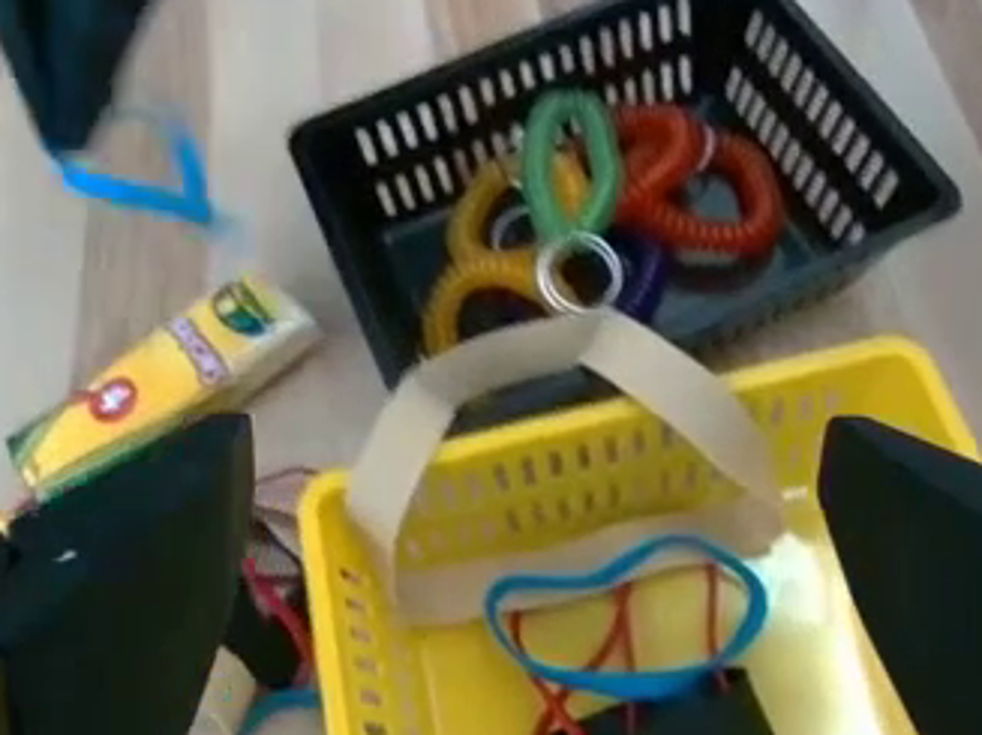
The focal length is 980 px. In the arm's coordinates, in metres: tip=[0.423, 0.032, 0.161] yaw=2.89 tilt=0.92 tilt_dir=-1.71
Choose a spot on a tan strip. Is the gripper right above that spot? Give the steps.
Tan strip: at (472, 364)
Spot straight below the gripper: (581, 692)
Gap right in the image ≈ -0.022 m
Gap up in the image ≈ 0.073 m
Image right, in the arm's axes = (cos(yaw), sin(yaw)) = (cos(2.89), sin(2.89)) = (-0.969, 0.249)
Image up, in the arm's axes = (-sin(yaw), cos(yaw)) = (-0.249, -0.969)
Move = gap right * image right + gap up * image up = -0.022 * (-0.969, 0.249) + 0.073 * (-0.249, -0.969) = (0.003, -0.076) m
Goal = tip + move = (0.423, 0.032) + (0.003, -0.076) = (0.426, -0.044) m
Length of the move = sqrt(0.003^2 + (-0.076)^2) = 0.076 m
Lined up (within 0.02 m)? 0.076 >= 0.02, so no
